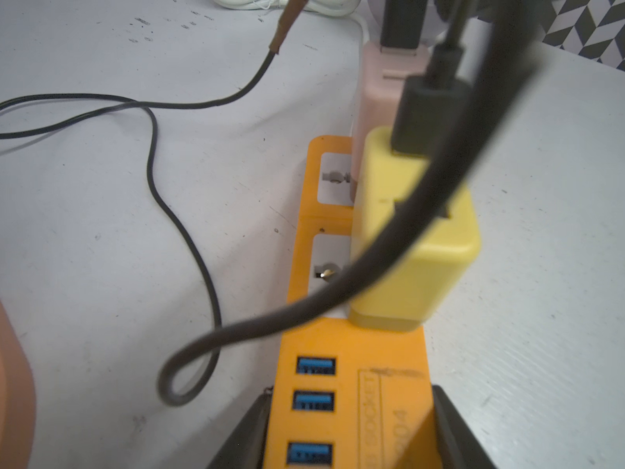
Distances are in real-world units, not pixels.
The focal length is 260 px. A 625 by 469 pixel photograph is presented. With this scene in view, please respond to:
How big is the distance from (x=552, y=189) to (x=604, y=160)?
72mm

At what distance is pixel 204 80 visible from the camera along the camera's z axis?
236 millimetres

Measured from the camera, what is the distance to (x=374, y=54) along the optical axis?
0.096 m

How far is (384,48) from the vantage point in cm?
9.6

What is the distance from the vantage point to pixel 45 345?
0.119 meters

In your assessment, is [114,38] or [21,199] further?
[114,38]

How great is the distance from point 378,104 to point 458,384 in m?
0.119

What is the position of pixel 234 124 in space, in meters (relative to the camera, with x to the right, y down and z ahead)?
(-0.060, -0.079, 0.203)

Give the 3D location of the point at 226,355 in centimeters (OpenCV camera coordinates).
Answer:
(-4.0, 5.3, 12.2)

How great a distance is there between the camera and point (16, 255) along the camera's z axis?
140mm

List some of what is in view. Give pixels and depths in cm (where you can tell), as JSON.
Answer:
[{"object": "yellow adapter", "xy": [416, 260]}, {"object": "orange-yellow power strip", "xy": [351, 353], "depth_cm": 9.3}]

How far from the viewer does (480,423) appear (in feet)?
0.372

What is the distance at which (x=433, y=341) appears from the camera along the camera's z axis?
130 mm

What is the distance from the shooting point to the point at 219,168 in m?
0.180

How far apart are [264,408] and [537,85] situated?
0.365 meters

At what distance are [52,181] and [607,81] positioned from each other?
0.516 meters

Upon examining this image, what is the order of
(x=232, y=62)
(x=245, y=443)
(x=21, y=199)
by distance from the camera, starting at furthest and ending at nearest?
(x=232, y=62), (x=21, y=199), (x=245, y=443)

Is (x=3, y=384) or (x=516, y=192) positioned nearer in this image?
(x=3, y=384)
